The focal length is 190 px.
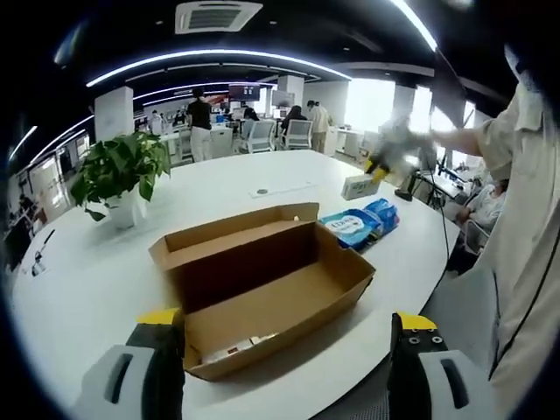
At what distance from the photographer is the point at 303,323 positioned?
0.639 feet

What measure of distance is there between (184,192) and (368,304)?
70.2 cm

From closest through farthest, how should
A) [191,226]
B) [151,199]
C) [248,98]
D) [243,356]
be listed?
[243,356] → [191,226] → [151,199] → [248,98]

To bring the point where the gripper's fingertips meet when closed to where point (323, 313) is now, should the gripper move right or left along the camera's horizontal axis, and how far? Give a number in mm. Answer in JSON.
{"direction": "right", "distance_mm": 47}

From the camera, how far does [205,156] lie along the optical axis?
2.475m

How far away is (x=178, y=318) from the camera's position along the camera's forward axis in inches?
3.46

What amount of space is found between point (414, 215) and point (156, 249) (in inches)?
32.16

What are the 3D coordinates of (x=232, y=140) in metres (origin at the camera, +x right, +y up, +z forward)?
(-0.930, 1.449, 2.704)

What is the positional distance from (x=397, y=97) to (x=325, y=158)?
421.4cm

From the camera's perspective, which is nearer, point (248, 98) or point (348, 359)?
point (348, 359)

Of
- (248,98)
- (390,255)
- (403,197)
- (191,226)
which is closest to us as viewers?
(390,255)

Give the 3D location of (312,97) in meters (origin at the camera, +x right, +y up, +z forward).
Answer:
(0.800, 4.324, 4.961)

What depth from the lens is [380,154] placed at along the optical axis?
426 mm

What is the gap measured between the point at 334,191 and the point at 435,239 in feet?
1.422

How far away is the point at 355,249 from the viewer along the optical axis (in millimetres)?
416

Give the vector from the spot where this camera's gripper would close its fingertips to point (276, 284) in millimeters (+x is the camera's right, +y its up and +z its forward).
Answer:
(-19, -55, 209)

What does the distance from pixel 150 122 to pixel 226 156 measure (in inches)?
135.14

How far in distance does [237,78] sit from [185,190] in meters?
6.538

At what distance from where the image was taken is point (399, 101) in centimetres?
314.2

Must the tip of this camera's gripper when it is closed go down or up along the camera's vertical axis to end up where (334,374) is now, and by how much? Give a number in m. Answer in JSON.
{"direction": "down", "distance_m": 0.162}

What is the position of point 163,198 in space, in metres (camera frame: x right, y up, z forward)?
(-0.485, 0.116, 0.588)

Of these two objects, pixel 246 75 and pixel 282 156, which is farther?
pixel 246 75

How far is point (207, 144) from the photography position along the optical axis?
238.9 cm

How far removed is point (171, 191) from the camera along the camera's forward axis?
2.083ft

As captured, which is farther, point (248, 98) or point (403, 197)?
point (248, 98)

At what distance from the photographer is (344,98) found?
4239mm

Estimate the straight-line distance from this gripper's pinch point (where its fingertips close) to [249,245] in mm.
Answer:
182
